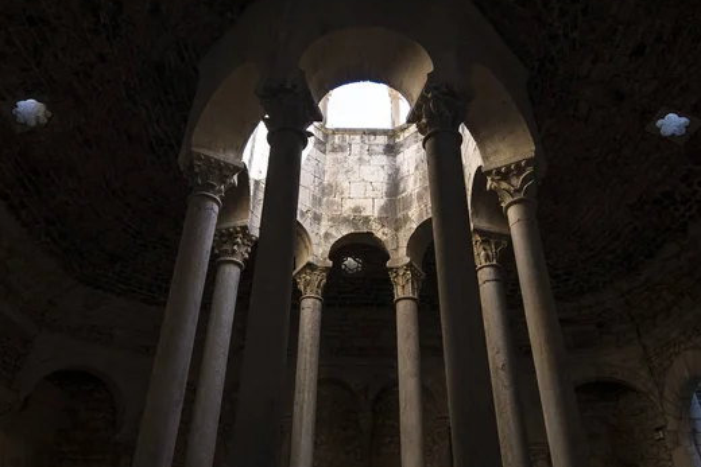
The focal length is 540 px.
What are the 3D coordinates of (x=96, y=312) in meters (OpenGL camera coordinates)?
(-4.81, -1.51, -10.33)

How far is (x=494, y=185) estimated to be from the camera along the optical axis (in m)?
6.15

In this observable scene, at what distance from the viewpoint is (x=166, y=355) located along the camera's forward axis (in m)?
5.12

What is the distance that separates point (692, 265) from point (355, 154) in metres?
6.05

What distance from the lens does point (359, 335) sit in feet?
37.8

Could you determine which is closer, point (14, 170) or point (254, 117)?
point (254, 117)

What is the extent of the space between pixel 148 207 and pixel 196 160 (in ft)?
9.72

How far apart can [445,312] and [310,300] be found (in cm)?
494

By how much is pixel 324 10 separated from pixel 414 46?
37.7 inches

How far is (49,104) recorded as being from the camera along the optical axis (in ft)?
21.7

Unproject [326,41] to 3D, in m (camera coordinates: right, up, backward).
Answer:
(-0.23, 1.87, -5.29)

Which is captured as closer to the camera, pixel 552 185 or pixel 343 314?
pixel 552 185

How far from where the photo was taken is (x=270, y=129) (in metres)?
4.87

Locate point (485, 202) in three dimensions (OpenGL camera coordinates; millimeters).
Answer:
(1954, 446, -7772)

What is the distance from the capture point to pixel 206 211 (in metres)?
5.90

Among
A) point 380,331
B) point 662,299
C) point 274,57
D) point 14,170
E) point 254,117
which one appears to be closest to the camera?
point 274,57

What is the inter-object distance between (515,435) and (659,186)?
14.2ft

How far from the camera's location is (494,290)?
7030 mm

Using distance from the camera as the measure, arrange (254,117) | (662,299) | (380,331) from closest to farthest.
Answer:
(254,117) < (662,299) < (380,331)

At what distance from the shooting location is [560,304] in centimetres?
1068

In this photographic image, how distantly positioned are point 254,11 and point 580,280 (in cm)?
761

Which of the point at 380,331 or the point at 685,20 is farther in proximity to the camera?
the point at 380,331

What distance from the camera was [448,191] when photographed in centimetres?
461
